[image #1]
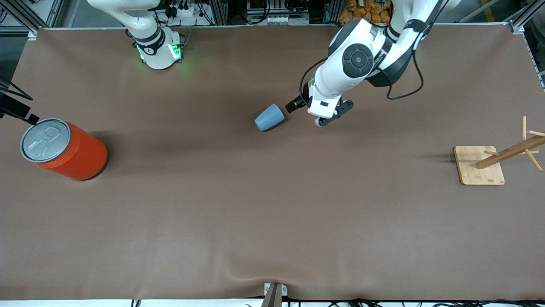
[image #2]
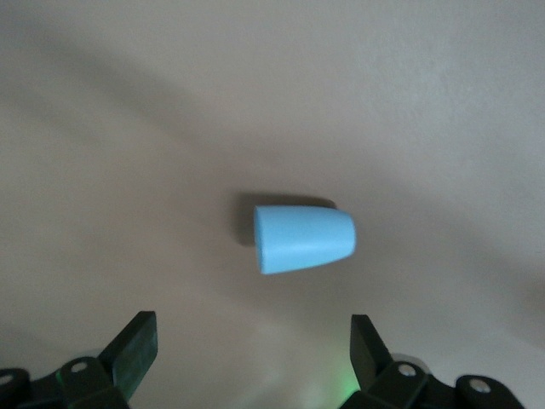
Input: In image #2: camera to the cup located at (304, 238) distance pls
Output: 0.345 m
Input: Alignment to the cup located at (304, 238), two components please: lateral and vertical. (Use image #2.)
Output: 0.040 m right / 0.014 m up
